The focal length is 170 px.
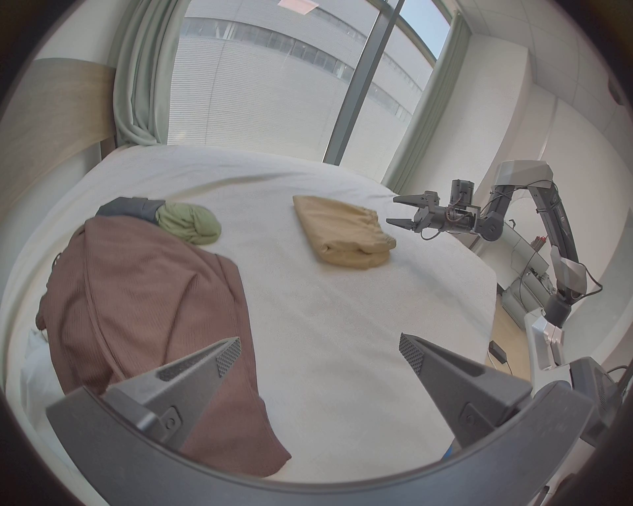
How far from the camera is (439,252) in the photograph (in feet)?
2.017

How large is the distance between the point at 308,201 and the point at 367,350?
384 millimetres

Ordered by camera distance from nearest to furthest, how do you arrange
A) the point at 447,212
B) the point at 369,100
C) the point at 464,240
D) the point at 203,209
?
the point at 203,209, the point at 447,212, the point at 369,100, the point at 464,240

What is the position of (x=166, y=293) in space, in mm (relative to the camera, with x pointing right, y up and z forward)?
(-167, -44, 148)

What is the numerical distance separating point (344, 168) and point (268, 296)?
1447mm

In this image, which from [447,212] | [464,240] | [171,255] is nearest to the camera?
[171,255]

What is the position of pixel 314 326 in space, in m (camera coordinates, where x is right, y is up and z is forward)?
(-0.004, -0.105, 0.232)

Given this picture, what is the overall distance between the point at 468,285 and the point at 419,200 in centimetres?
43.2

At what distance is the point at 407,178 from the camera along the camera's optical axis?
1807mm

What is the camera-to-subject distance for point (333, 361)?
19.9cm

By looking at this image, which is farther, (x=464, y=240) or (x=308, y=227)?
(x=464, y=240)

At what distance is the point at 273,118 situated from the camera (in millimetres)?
1016

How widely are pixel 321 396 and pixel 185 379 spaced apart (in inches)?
6.82

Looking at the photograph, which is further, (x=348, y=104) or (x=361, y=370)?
(x=348, y=104)

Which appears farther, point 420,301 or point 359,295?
point 420,301

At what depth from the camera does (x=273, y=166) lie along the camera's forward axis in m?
0.779

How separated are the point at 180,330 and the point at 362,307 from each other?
10.54 inches

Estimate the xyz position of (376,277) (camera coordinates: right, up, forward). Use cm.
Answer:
(13.1, -5.3, 36.3)

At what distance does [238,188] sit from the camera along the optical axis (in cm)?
46.6

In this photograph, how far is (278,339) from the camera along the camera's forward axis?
0.661 feet

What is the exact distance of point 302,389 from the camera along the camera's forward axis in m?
0.162

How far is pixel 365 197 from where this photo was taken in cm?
82.0

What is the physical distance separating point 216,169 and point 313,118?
1.042m
